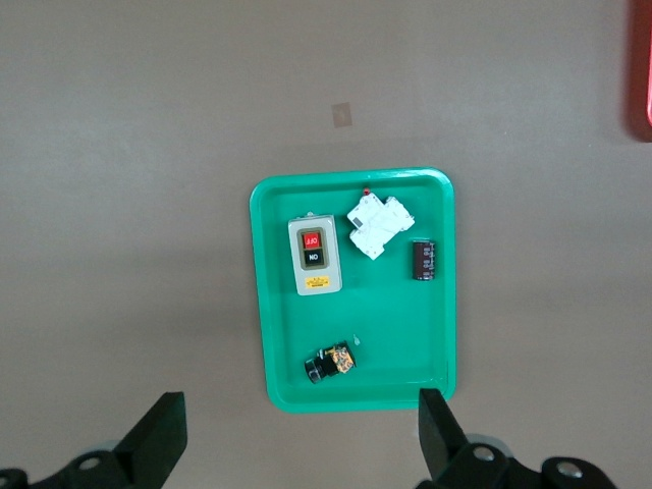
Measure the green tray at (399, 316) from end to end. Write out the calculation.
Real size ≈ 33.3 cm
Endpoints: (350, 172), (360, 409)
Size in the image = √((360 - 350)² + (409 - 172)²) = 237 px
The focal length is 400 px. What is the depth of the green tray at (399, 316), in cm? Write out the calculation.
Distance from the camera = focal length × real size / size in the image = 400 × 33.3 / 237 = 56.2 cm
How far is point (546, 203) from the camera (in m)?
0.52
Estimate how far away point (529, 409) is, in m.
0.58
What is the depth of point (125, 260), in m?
0.56
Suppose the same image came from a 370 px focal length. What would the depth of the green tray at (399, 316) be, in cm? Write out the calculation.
Distance from the camera = focal length × real size / size in the image = 370 × 33.3 / 237 = 52.0 cm
